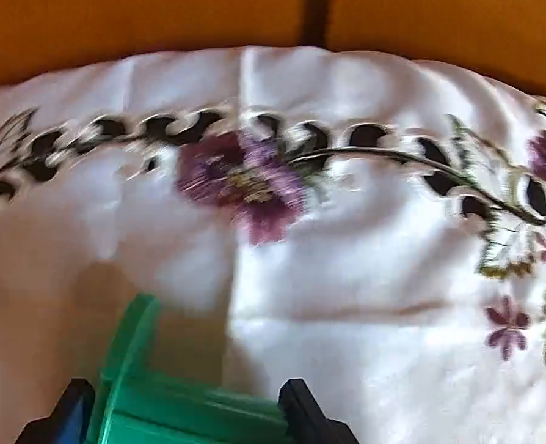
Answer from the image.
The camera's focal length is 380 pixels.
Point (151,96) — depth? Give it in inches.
7.3
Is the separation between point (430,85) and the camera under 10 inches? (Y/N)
Y
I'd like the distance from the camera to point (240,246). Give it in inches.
5.8
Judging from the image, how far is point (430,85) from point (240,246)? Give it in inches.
6.2
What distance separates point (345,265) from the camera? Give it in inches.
5.9
